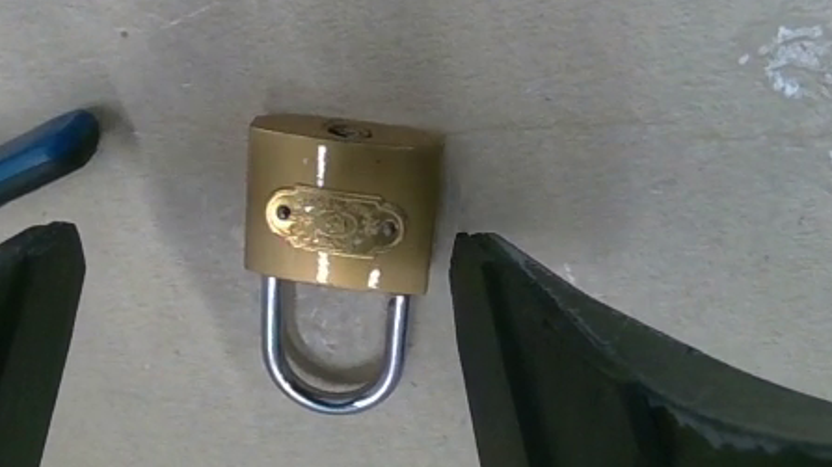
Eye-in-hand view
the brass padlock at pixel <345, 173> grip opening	1.4 in
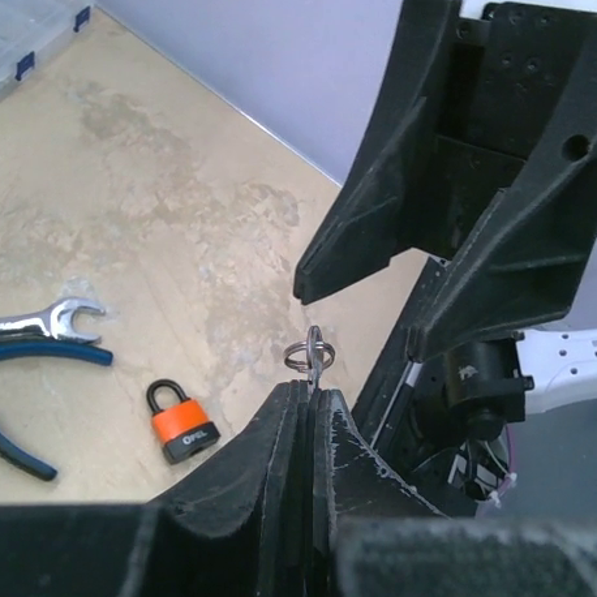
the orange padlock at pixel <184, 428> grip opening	1.6 in
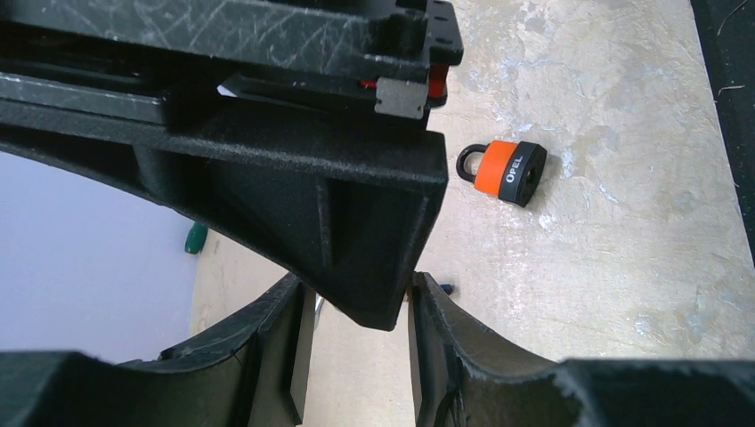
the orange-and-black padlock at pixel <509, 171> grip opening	1.6 in
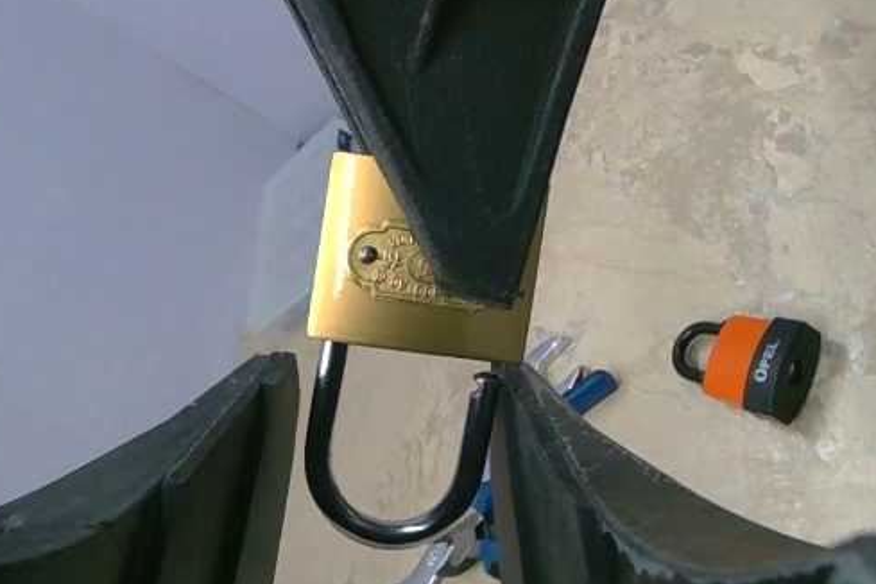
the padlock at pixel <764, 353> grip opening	1.6 in
